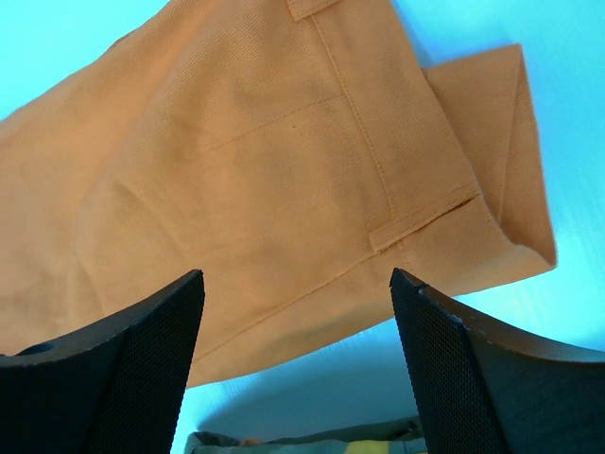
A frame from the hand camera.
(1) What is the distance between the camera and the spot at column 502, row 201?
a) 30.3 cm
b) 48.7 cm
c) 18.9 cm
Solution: c
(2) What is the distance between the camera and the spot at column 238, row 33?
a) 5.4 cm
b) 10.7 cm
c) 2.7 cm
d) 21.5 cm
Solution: d
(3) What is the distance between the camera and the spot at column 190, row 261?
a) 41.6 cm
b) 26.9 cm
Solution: b
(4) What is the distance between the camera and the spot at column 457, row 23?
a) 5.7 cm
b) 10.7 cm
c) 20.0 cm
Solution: c
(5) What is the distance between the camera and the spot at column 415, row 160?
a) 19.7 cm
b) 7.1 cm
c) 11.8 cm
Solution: a
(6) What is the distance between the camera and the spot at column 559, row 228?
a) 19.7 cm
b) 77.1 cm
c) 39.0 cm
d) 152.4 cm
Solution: a
